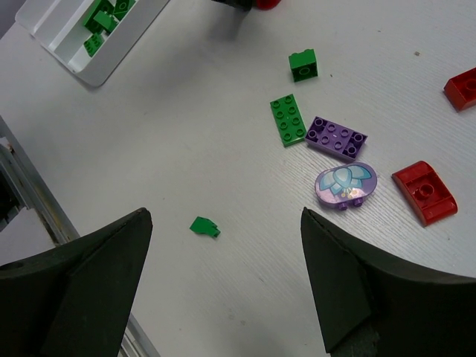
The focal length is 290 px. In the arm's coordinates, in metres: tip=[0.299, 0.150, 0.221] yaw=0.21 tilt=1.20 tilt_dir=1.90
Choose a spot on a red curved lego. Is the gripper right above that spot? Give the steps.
Red curved lego: at (423, 191)
Going straight down, the gripper lands at: (285, 247)
Offset right in the picture ≈ 0.147 m
Offset up in the picture ≈ 0.051 m
Picture right, in the arm's axes = (cos(yaw), sin(yaw)) = (cos(0.21), sin(0.21)) = (0.978, 0.208)
Picture up, in the arm's axes = (-sin(yaw), cos(yaw)) = (-0.208, 0.978)
Move = offset right × picture right + offset up × picture up = 0.147 × (0.978, 0.208) + 0.051 × (-0.208, 0.978) = (0.133, 0.080) m
Goal = tip + move = (0.299, 0.150) + (0.133, 0.080) = (0.432, 0.230) m
Length of the move = √(0.133² + 0.080²) = 0.155 m
Lined up (within 0.02 m)? 0.155 ≥ 0.02, so no
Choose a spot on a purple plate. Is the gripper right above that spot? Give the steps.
Purple plate: at (337, 138)
Going straight down, the gripper lands at: (285, 247)
Offset right in the picture ≈ 0.067 m
Offset up in the picture ≈ 0.119 m
Picture right, in the arm's axes = (cos(yaw), sin(yaw)) = (cos(0.21), sin(0.21)) = (0.978, 0.208)
Picture up, in the arm's axes = (-sin(yaw), cos(yaw)) = (-0.208, 0.978)
Move = offset right × picture right + offset up × picture up = 0.067 × (0.978, 0.208) + 0.119 × (-0.208, 0.978) = (0.041, 0.130) m
Goal = tip + move = (0.299, 0.150) + (0.041, 0.130) = (0.340, 0.280) m
Length of the move = √(0.041² + 0.130²) = 0.136 m
Lined up (within 0.02 m)? 0.136 ≥ 0.02, so no
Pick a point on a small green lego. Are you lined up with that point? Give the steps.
Small green lego: at (204, 227)
Going straight down, the gripper lands at: (285, 247)
Offset right in the picture ≈ -0.097 m
Offset up in the picture ≈ 0.025 m
Picture right, in the arm's axes = (cos(yaw), sin(yaw)) = (cos(0.21), sin(0.21)) = (0.978, 0.208)
Picture up, in the arm's axes = (-sin(yaw), cos(yaw)) = (-0.208, 0.978)
Move = offset right × picture right + offset up × picture up = -0.097 × (0.978, 0.208) + 0.025 × (-0.208, 0.978) = (-0.100, 0.004) m
Goal = tip + move = (0.299, 0.150) + (-0.100, 0.004) = (0.199, 0.154) m
Length of the move = √((-0.100)² + 0.004²) = 0.100 m
Lined up (within 0.02 m)? 0.100 ≥ 0.02, so no
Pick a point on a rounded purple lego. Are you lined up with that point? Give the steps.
Rounded purple lego: at (346, 184)
Going straight down, the gripper lands at: (285, 247)
Offset right in the picture ≈ 0.071 m
Offset up in the picture ≈ 0.060 m
Picture right, in the arm's axes = (cos(yaw), sin(yaw)) = (cos(0.21), sin(0.21)) = (0.978, 0.208)
Picture up, in the arm's axes = (-sin(yaw), cos(yaw)) = (-0.208, 0.978)
Move = offset right × picture right + offset up × picture up = 0.071 × (0.978, 0.208) + 0.060 × (-0.208, 0.978) = (0.057, 0.073) m
Goal = tip + move = (0.299, 0.150) + (0.057, 0.073) = (0.356, 0.223) m
Length of the move = √(0.057² + 0.073²) = 0.093 m
Lined up (within 0.02 m)? 0.093 ≥ 0.02, so no
